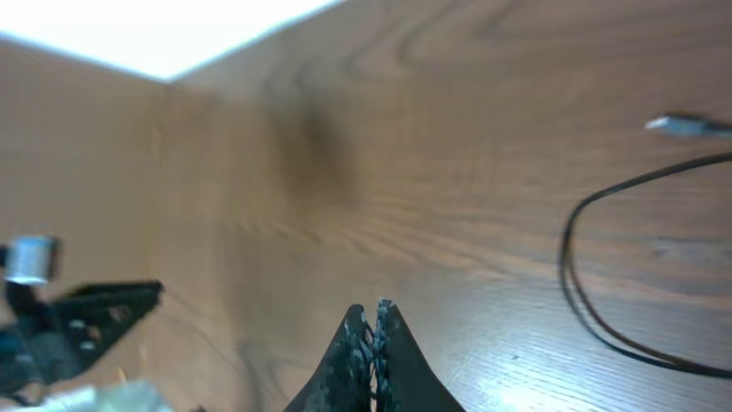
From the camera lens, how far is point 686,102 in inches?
10.65

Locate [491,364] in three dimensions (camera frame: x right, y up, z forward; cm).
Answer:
(12.4, -15.5, 35.7)

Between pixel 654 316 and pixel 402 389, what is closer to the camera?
pixel 402 389

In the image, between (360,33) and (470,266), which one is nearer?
(470,266)

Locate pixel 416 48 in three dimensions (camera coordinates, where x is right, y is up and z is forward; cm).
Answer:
(6.4, 18.4, 43.8)

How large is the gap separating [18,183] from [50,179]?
5.5 cm

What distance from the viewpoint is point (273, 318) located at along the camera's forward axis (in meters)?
0.600

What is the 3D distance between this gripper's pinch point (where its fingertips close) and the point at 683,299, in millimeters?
290

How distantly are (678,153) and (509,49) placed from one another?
0.171 metres

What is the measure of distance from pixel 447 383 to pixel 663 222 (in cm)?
24.8

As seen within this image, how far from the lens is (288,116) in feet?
1.980

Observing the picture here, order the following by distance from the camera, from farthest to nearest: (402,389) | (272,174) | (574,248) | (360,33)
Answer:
(272,174)
(360,33)
(574,248)
(402,389)

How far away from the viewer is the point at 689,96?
0.270 meters

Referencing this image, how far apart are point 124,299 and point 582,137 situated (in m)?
0.444

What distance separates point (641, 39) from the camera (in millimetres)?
292

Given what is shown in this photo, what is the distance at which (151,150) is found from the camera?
997 millimetres

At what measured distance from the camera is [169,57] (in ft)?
2.759

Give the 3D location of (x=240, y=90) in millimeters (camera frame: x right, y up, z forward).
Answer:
(-236, 219, 717)

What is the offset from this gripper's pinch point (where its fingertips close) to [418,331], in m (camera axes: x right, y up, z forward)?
(0.062, -0.108, 0.321)

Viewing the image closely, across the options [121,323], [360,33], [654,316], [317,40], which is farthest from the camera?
[317,40]

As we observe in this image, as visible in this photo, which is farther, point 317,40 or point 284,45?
point 284,45

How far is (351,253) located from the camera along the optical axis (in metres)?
0.492

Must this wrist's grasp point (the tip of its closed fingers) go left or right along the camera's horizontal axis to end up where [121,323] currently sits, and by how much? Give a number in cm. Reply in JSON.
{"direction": "left", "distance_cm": 22.8}

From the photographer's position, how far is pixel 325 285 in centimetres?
52.1

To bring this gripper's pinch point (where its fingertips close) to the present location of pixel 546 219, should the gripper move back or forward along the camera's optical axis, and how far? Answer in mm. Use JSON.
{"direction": "forward", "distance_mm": 237}

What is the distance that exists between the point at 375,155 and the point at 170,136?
2.304ft

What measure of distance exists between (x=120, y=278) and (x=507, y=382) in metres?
0.988
